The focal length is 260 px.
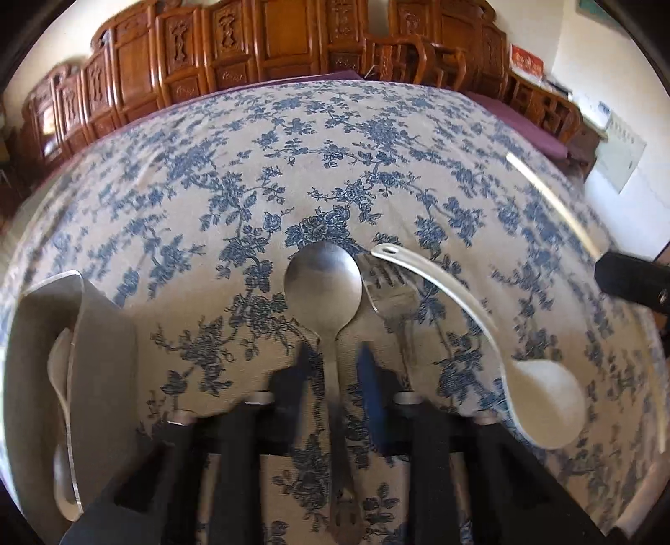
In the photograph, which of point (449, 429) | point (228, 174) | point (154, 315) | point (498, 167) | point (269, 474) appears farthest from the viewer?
point (498, 167)

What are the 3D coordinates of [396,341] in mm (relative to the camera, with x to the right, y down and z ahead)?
(34, 30, 135)

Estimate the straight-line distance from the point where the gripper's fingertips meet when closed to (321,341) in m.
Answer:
0.009

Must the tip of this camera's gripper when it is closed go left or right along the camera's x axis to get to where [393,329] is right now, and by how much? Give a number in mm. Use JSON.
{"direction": "right", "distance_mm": 33}

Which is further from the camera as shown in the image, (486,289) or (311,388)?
(486,289)

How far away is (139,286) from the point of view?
14.9cm

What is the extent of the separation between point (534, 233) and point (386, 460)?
230 mm

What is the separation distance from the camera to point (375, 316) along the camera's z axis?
14.3cm

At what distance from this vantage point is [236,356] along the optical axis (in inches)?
5.05

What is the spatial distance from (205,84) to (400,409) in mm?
1264

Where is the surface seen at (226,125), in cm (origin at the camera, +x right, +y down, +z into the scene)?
(-15.1, -22.2, 28.7)

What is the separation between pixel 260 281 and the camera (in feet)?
0.504

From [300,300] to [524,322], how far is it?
15.0cm

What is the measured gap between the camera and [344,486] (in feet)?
0.310

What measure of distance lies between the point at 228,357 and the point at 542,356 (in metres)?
0.197

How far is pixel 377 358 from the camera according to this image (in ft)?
0.426

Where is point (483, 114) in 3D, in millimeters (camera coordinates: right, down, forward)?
(305, -351, 377)

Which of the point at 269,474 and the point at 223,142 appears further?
the point at 223,142

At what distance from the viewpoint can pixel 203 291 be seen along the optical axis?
0.149 m

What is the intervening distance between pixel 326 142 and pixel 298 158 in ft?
0.156

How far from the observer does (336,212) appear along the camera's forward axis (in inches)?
7.32

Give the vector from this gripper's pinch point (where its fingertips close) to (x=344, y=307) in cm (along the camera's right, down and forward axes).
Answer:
(0.6, -2.3, 0.8)

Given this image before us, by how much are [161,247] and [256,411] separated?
6.46 inches

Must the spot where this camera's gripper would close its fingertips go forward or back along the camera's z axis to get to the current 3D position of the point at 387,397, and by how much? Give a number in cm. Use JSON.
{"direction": "back", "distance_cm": 5.1}

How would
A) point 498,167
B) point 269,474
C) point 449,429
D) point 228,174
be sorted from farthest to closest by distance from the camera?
point 498,167 > point 228,174 > point 269,474 > point 449,429

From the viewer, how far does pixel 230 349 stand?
0.427 ft

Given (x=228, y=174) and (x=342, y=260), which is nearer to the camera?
(x=342, y=260)
